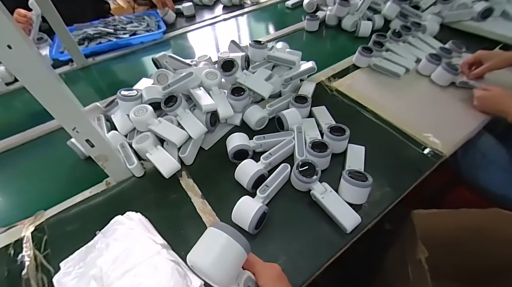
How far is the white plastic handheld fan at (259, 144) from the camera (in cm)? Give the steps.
Edges: (228, 158), (292, 131)
Physical size ≈ 17.3 cm
Size in the image = √((292 − 228)² + (158 − 131)²) = 69 px
Focal length ≈ 240 px
Depth = focal length × physical size ÷ size in the image = 240 × 17.3 ÷ 69 = 60.2 cm
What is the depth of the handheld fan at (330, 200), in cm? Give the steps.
Edges: (294, 164), (355, 228)
Physical size ≈ 18.2 cm
Size in the image = √((355 − 294)² + (228 − 164)²) = 88 px
Depth = focal length × physical size ÷ size in the image = 240 × 18.2 ÷ 88 = 49.6 cm
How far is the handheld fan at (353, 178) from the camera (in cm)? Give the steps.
Edges: (364, 146), (351, 203)
Physical size ≈ 13.0 cm
Size in the image = √((364 − 351)² + (203 − 146)²) = 58 px
Depth = focal length × physical size ÷ size in the image = 240 × 13.0 ÷ 58 = 53.8 cm
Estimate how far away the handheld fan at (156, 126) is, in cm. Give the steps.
Edges: (131, 109), (181, 145)
Physical size ≈ 15.3 cm
Size in the image = √((181 − 131)² + (145 − 109)²) = 62 px
Depth = focal length × physical size ÷ size in the image = 240 × 15.3 ÷ 62 = 59.2 cm
